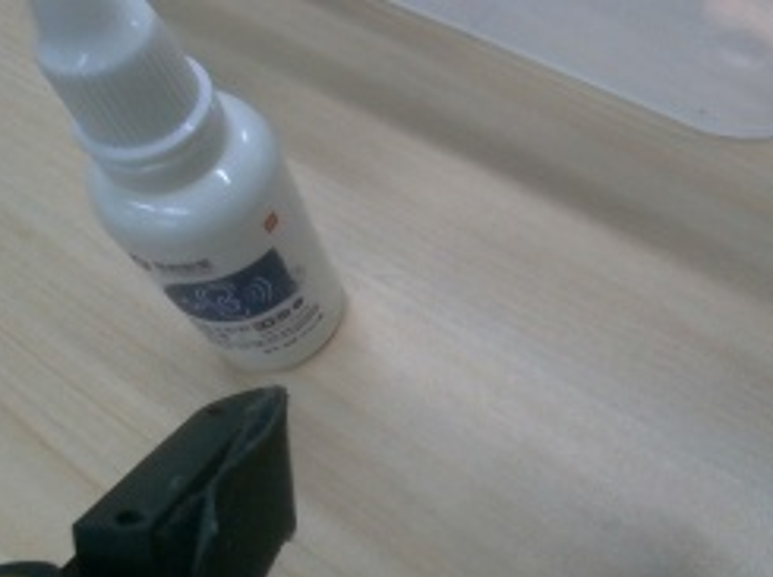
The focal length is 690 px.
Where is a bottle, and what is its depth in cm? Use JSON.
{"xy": [194, 197], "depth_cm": 10.0}
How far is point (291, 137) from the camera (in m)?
0.171
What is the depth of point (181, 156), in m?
0.095
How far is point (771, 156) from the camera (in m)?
0.160
